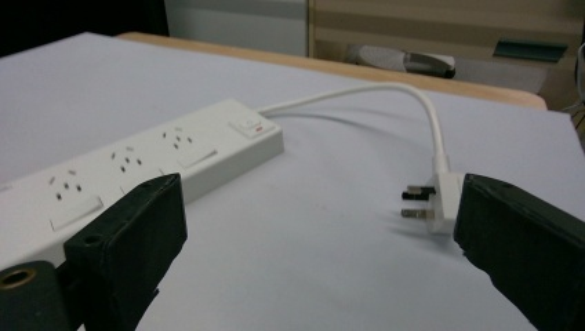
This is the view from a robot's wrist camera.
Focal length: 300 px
**Does this frame include the plug? Reply YES or NO.**
YES

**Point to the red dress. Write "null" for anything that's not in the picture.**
null

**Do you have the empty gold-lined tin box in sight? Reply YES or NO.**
NO

**What depth does the camera see point (222, 84) at? Give it in mm.**
396 millimetres

**Locate a power strip with one point. Write "null" for anything that's not in the picture.**
(140, 166)

